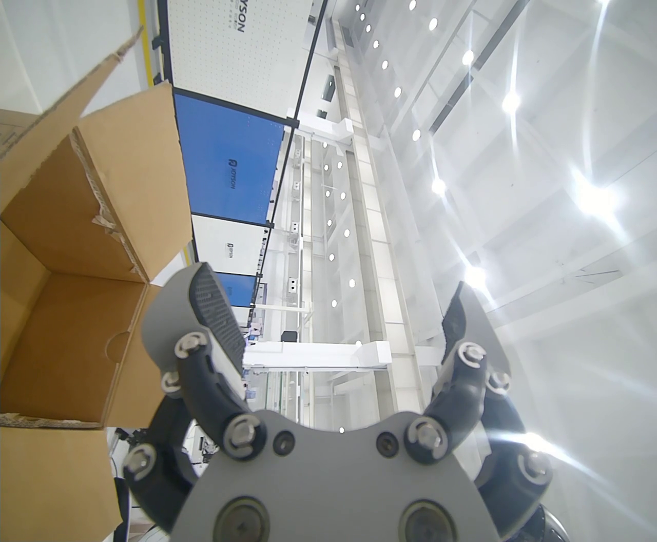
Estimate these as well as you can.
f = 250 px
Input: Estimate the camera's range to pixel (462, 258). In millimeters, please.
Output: Approx. 4316 mm.
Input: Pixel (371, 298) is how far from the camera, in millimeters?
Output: Approx. 5864 mm.
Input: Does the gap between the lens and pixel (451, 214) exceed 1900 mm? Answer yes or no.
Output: Yes.
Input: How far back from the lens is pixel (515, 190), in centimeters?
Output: Approx. 363.3 cm.
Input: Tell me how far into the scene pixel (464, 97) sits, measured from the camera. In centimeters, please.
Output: Approx. 437.4 cm.
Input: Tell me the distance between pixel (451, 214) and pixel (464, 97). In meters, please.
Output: Approx. 2.181 m.
